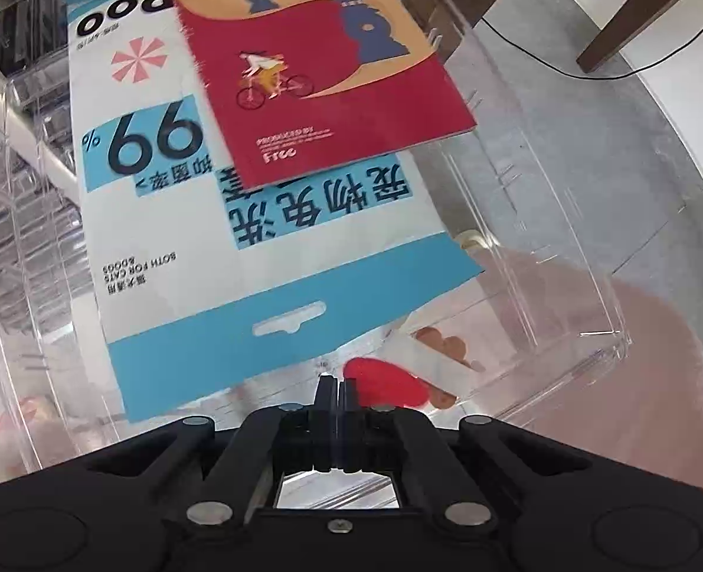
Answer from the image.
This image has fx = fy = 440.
Which is farther away in this picture, the spot at (551, 455) or the spot at (665, 209)? the spot at (665, 209)
Estimate how far from the lens the spot at (579, 169) is. about 842 mm
Any idea how far the spot at (137, 379) is from the spot at (665, 209)? about 1117 mm
Looking at this photo, what's the depth of the spot at (318, 81)? about 182 mm
Give me the direct distance from the spot at (318, 81) to the spot at (579, 169). about 848 mm
Judging by depth only, is the spot at (415, 128) nearer to the viewer than the spot at (339, 452)? Reply YES or NO. NO
